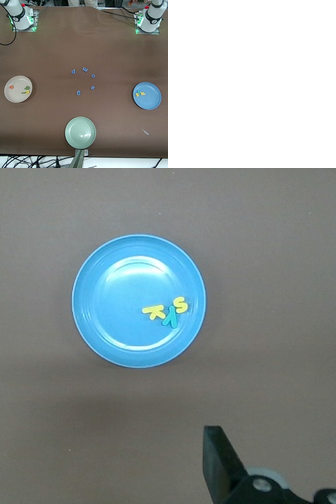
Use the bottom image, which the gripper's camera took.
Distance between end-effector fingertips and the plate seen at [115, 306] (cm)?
The separation between the fingertips and the plate seen at [115, 306] measures 38.1 centimetres.
